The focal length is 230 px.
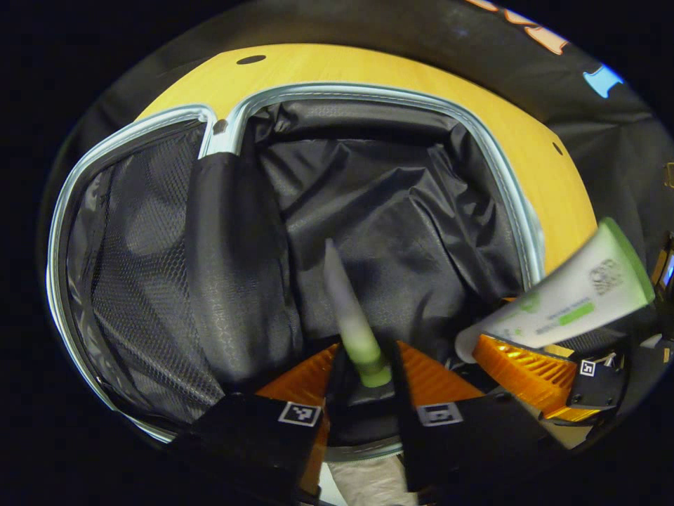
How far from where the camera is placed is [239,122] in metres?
0.112

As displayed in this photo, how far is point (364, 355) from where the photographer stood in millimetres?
124

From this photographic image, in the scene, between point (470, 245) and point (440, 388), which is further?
point (470, 245)

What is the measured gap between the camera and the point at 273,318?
0.122 m

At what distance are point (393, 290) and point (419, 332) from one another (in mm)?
47

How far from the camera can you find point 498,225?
0.529 feet

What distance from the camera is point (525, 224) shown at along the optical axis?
143 millimetres

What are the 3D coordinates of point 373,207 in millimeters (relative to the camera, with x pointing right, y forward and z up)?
(29, 181, 43)

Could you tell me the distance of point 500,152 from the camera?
150 mm

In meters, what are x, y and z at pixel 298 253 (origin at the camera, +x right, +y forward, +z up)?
(-0.029, 0.166, 0.000)

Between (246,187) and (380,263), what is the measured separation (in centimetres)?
11.6

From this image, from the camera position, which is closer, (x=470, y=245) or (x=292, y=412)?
(x=292, y=412)

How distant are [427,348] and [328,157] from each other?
20.6 cm

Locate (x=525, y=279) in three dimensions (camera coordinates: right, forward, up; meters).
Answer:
(0.165, 0.146, -0.026)

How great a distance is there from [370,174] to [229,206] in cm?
12.4

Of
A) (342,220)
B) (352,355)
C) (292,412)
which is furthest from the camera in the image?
(342,220)

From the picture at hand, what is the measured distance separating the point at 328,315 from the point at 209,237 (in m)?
0.103

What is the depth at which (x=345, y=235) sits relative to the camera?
175 mm

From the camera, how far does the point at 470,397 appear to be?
6.2cm

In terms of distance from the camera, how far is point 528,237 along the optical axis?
0.142m

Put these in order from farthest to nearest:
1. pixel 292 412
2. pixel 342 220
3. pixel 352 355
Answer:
pixel 342 220 → pixel 352 355 → pixel 292 412

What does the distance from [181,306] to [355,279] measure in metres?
0.126

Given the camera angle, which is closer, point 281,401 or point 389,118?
point 281,401
